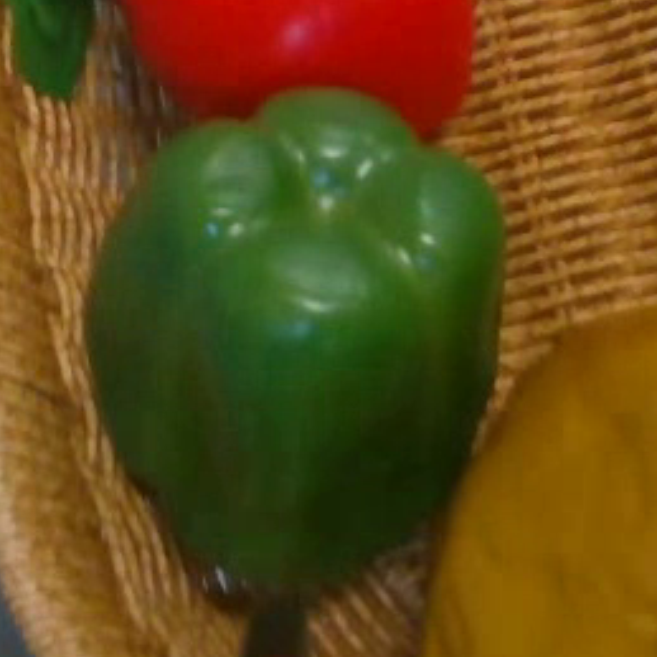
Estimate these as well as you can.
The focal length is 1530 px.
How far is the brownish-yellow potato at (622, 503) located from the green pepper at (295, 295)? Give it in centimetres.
~6.5 centimetres

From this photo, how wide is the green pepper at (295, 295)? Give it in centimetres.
~7.3 centimetres

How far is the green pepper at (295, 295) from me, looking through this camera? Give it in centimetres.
~24.4 centimetres

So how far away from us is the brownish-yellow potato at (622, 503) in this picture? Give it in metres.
~0.255 metres

